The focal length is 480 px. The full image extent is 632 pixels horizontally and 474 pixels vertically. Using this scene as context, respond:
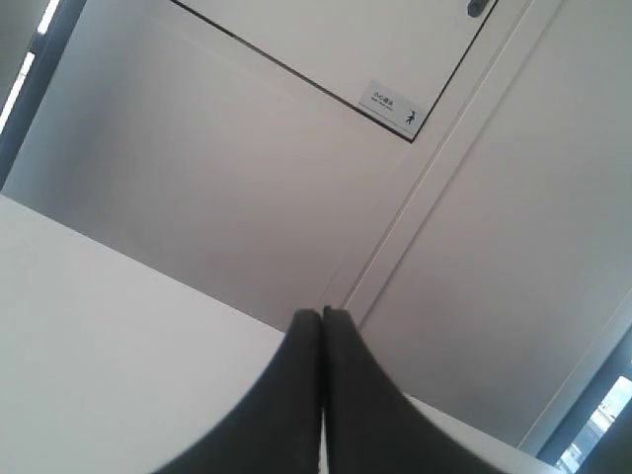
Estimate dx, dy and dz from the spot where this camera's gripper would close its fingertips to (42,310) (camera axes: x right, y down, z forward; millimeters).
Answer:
(-287, 68, 395)

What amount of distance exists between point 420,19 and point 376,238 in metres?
0.484

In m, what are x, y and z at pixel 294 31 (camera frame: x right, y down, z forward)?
(-0.042, -0.390, 1.036)

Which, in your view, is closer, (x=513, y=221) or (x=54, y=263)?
(x=54, y=263)

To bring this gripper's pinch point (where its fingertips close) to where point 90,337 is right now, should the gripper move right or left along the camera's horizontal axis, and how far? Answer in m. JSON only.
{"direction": "left", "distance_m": 0.236}

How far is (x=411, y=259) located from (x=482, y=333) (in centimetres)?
25.5

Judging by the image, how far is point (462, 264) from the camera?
1.137m

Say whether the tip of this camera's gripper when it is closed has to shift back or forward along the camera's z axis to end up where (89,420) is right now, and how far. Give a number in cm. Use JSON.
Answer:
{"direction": "forward", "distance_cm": 28.9}

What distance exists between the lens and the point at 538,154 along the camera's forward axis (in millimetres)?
1093

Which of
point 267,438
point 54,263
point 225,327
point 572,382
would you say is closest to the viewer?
point 267,438

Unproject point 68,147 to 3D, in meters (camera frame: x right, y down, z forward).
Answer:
(-0.530, -0.145, 1.057)

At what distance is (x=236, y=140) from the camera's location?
1070 mm

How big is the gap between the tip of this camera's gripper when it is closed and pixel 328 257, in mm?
1008

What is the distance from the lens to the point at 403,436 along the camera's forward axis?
6.7 cm

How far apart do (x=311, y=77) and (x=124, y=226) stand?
0.531m

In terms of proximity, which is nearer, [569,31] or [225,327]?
[225,327]

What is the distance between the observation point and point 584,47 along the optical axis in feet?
3.455

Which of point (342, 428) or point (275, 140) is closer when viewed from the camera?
point (342, 428)

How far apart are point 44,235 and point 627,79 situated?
1.166 m

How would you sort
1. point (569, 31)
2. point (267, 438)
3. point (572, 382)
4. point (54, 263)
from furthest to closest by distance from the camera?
1. point (572, 382)
2. point (569, 31)
3. point (54, 263)
4. point (267, 438)

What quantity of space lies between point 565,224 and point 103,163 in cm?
104.6

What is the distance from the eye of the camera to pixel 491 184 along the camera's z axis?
1104 mm

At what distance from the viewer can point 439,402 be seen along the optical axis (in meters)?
1.197

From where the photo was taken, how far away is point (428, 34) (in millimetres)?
1046

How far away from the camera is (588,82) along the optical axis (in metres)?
1.066

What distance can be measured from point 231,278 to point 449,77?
2.181 feet

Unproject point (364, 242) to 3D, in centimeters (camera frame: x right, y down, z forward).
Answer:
(11.6, 6.3, 112.1)
